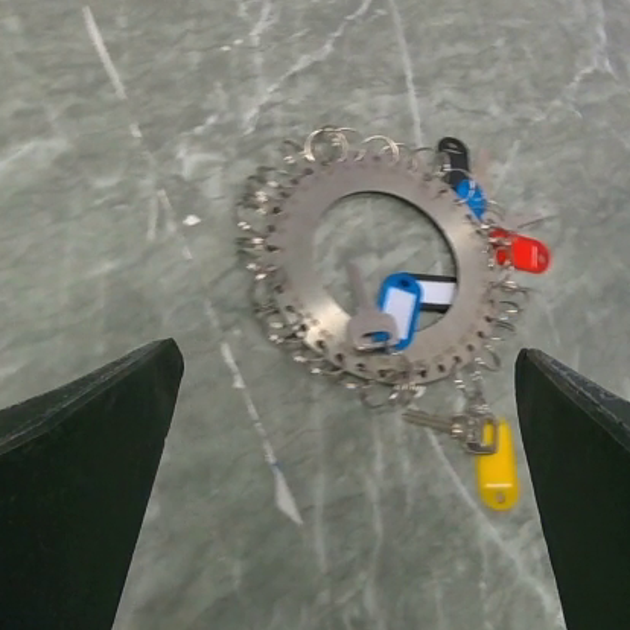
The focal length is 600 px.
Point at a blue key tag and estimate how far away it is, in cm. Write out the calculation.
Position in the image: (399, 297)
Opposite edges: (381, 309), (419, 314)
Apparent size = √((419 − 381)² + (314 − 309)²) = 38 px
True size ≈ 2.1 cm
Distance = focal length × true size / apparent size = 600 × 2.1 / 38 = 33.2 cm
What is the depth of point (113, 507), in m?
0.112
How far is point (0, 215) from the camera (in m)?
0.256
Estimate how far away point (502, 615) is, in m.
0.276
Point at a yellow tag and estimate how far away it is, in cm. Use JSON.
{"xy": [495, 469], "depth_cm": 30.2}
